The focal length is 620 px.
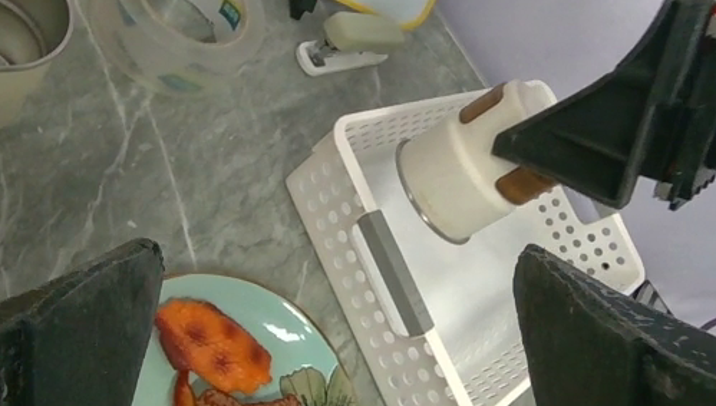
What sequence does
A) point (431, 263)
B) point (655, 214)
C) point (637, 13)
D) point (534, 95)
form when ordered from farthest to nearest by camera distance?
point (655, 214) > point (637, 13) > point (431, 263) > point (534, 95)

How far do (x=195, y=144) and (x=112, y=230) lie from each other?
0.09 metres

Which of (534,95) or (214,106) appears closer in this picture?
(534,95)

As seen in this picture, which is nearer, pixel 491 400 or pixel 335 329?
pixel 491 400

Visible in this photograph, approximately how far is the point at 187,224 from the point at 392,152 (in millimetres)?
202

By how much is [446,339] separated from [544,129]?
0.758ft

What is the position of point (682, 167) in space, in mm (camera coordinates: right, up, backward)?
(152, 17, -288)

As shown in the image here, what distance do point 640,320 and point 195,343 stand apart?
0.939 feet

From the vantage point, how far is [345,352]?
0.43 meters

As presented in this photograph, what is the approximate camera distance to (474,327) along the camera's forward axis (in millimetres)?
518

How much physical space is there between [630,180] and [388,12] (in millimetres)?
343

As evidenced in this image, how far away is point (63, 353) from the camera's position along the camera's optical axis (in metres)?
0.10

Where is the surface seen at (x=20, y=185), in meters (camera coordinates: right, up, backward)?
(-0.187, 0.010, -0.342)

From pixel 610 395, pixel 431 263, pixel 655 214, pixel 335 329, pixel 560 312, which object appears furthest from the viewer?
pixel 655 214

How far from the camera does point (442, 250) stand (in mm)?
533

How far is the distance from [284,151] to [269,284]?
0.11m

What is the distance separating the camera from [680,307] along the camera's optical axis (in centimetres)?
73.1

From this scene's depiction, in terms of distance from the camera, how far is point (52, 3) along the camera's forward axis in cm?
31.5

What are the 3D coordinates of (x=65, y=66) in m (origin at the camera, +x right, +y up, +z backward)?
(-0.184, 0.086, -0.385)

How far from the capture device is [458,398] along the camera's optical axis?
1.213ft

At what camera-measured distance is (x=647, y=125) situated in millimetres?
276

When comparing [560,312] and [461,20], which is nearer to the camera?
[560,312]

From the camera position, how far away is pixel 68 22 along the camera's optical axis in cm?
30.6
